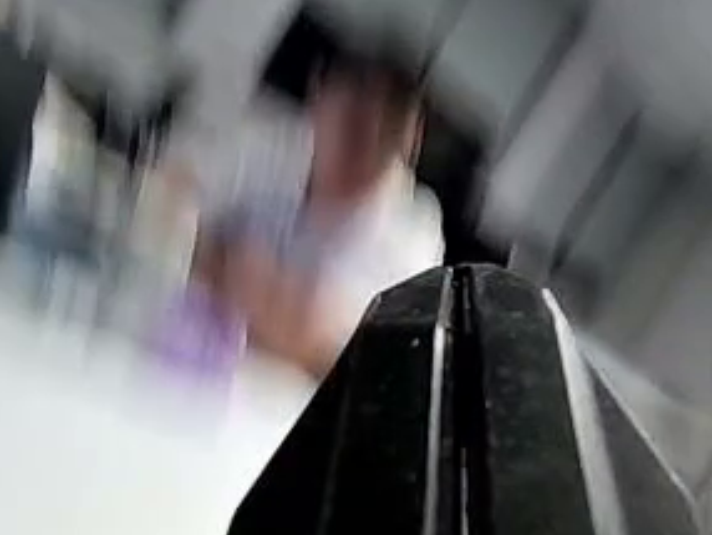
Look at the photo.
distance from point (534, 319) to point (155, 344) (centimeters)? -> 82.8 centimeters
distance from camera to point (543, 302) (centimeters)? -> 7.6 centimeters
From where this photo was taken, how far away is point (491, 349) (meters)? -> 0.070 meters
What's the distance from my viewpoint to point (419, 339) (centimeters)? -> 7.2 centimeters
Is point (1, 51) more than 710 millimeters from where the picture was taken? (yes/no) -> yes
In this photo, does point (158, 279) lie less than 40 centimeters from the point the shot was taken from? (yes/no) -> no
